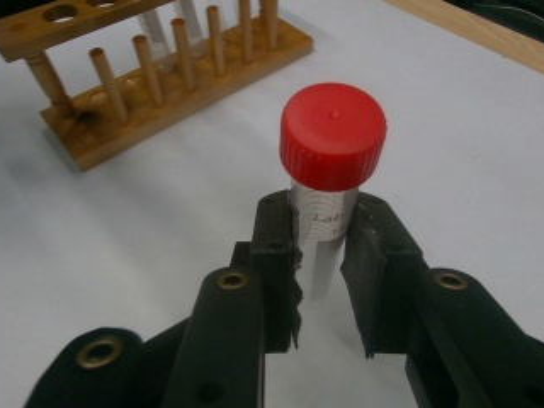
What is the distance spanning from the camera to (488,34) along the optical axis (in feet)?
1.38

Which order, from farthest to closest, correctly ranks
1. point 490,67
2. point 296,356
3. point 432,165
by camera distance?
point 490,67 > point 432,165 > point 296,356

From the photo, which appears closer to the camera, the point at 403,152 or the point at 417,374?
the point at 417,374

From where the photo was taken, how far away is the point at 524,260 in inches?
9.05

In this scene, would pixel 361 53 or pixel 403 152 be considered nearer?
pixel 403 152

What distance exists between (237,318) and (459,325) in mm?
36

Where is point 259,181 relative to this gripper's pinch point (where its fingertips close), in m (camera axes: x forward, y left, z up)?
(0.158, 0.021, 0.023)

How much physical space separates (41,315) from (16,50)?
158 millimetres

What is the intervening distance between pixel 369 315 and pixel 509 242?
20.8 cm

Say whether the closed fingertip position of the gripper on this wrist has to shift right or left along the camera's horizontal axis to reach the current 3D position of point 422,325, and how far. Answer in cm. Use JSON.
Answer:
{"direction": "right", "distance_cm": 1.7}

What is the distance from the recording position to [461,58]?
14.17 inches

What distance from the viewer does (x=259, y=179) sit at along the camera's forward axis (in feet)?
0.89

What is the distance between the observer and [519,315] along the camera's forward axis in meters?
0.21

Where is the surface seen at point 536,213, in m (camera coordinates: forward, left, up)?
(0.251, -0.185, -0.007)

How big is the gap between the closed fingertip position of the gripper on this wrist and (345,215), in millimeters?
28

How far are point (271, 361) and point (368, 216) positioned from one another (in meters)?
0.14

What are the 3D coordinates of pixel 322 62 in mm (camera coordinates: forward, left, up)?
(357, -49, 138)

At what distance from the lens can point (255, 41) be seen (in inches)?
13.68

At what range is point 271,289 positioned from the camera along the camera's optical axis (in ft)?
0.25

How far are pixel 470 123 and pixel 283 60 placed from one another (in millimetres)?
174

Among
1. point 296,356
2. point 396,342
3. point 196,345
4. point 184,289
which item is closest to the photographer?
point 196,345

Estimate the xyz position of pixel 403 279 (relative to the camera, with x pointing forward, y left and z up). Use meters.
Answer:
(0.074, -0.027, -0.015)

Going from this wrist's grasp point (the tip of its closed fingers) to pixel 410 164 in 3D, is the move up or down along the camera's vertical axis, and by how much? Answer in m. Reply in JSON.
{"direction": "up", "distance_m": 0.037}

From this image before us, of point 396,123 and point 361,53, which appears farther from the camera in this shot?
point 361,53

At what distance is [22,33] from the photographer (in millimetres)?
229

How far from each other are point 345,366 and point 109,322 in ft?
0.44

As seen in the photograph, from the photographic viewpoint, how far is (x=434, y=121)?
0.31 meters
